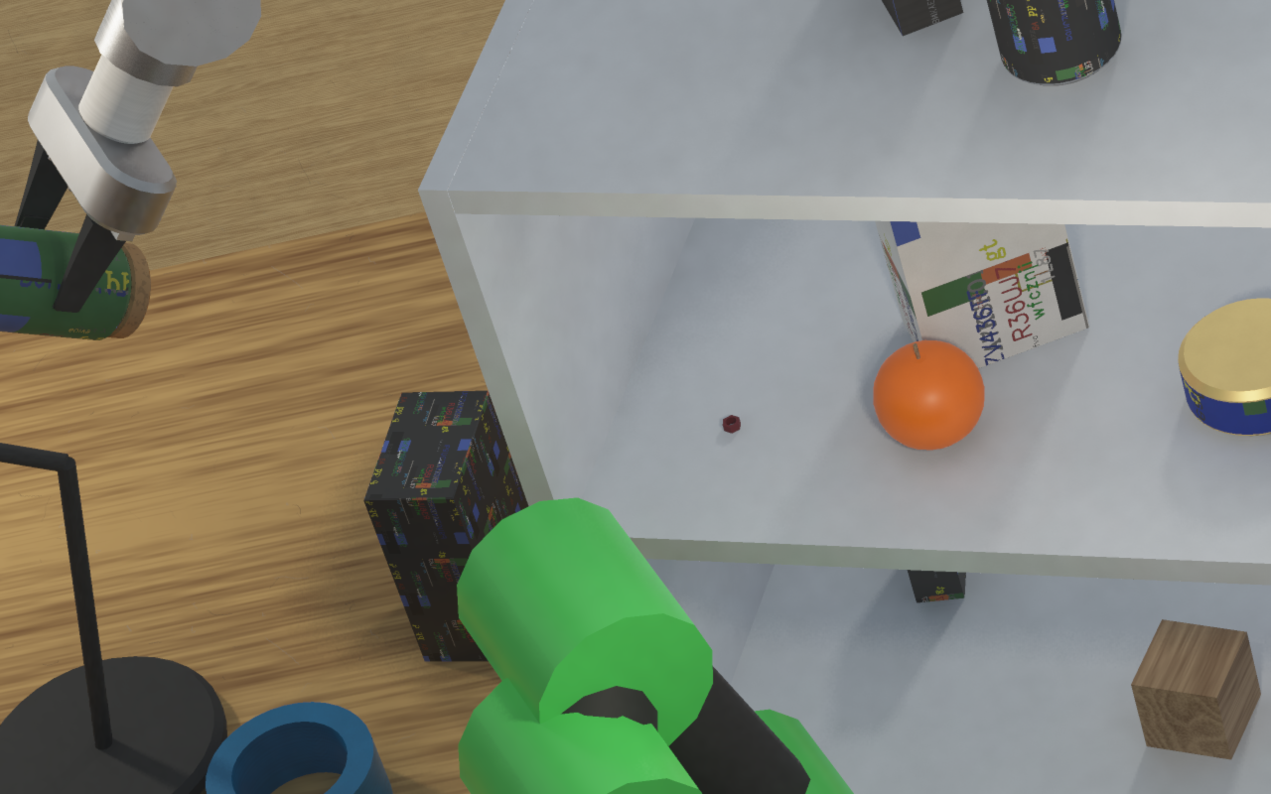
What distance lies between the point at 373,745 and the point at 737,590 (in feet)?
0.82

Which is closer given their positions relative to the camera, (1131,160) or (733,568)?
(1131,160)

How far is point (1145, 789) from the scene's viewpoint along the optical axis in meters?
3.17

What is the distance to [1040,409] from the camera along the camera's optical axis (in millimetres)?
3033

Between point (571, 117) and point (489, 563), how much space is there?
25.2 cm

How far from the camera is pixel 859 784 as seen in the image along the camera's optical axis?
322.5 centimetres

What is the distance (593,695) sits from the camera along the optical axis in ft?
9.21

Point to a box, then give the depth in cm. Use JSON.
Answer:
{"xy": [440, 507], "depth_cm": 331.2}

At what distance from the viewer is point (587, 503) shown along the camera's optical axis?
2882 mm

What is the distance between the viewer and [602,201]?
2.85m

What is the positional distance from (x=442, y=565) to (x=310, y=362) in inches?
14.19

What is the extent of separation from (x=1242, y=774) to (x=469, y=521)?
20.58 inches

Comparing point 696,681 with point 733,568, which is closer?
point 696,681

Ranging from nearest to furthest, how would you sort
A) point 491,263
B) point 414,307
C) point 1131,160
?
point 1131,160 < point 491,263 < point 414,307

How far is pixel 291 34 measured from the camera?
5282 mm

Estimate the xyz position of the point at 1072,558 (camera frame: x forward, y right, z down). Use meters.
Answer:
(2.941, 0.245, 0.090)

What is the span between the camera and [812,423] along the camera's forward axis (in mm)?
3071

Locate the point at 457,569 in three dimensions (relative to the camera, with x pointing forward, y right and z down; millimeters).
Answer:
(3350, -114, 110)

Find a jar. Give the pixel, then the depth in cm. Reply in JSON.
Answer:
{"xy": [42, 278], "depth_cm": 341.3}
